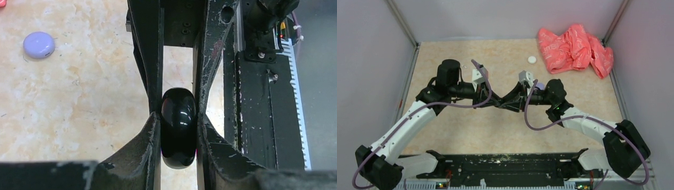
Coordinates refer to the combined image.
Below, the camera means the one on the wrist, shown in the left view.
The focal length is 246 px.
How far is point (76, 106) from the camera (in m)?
0.41
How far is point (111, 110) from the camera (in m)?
0.41
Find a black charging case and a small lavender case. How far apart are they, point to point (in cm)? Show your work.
Black charging case: at (178, 145), depth ≈ 12.9 cm
Small lavender case: at (39, 44), depth ≈ 41.6 cm
Offset in the image plane ≈ 26.1 cm
Depth offset = 41.6 - 12.9 = 28.7 cm
Total distance = √(offset in the image plane² + depth offset²) = √(26.1² + 28.7²) = 38.8 cm
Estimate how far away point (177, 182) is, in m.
0.38
